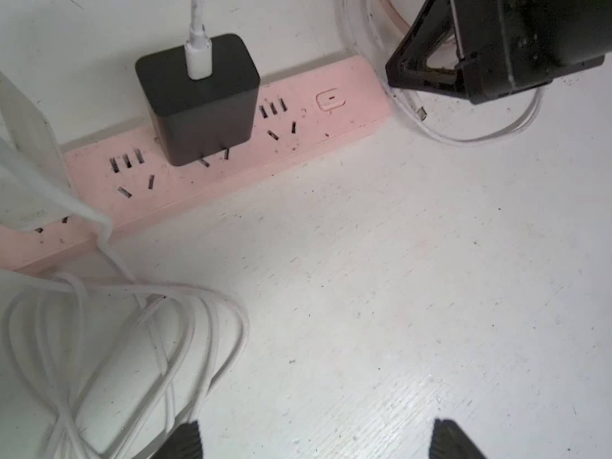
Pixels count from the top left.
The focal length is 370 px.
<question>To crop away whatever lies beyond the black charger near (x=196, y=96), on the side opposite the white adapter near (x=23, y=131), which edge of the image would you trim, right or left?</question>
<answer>right</answer>
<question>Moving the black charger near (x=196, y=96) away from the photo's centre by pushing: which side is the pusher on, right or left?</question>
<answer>right</answer>
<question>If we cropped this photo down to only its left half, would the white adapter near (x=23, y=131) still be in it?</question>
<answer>yes</answer>
